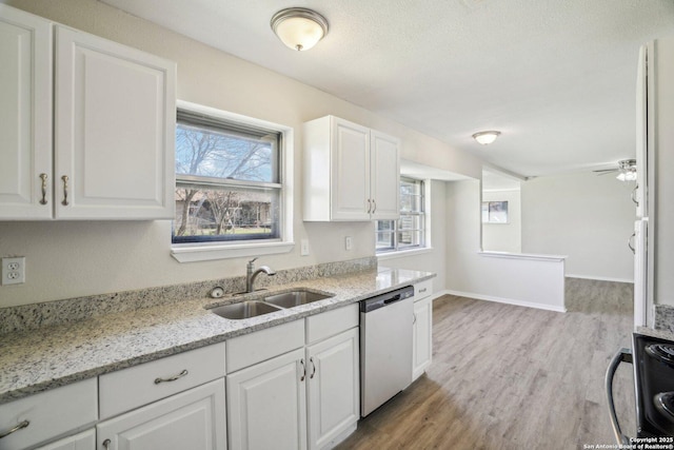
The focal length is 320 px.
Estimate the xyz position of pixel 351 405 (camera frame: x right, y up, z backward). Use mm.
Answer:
(89, -1132, -1987)

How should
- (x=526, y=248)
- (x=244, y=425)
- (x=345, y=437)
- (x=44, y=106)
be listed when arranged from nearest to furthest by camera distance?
(x=44, y=106) → (x=244, y=425) → (x=345, y=437) → (x=526, y=248)

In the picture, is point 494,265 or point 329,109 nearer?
point 329,109

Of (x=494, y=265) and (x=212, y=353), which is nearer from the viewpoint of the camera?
(x=212, y=353)

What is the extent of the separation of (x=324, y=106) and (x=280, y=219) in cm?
106

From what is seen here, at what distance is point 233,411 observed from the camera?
4.59ft

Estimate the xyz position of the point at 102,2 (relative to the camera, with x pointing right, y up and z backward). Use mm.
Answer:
(-1179, 1118, -1591)

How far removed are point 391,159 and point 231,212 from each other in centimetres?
148

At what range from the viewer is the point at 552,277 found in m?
4.70

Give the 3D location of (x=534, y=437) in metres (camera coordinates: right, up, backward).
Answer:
(1.25, -1.35, -2.01)

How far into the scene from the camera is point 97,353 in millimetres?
1136

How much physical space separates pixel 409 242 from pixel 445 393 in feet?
9.33

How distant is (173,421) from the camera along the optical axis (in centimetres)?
123

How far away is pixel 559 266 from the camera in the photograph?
4613 mm

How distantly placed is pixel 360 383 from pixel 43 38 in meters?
2.32

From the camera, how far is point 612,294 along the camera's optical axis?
578cm

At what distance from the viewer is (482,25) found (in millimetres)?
1777

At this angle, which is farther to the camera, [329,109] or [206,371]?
[329,109]

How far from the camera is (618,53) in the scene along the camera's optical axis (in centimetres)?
205

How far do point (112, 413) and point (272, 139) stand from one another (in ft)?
6.35

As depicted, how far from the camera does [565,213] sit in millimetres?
7473

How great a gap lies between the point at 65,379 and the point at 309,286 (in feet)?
4.77

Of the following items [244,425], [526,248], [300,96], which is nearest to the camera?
[244,425]
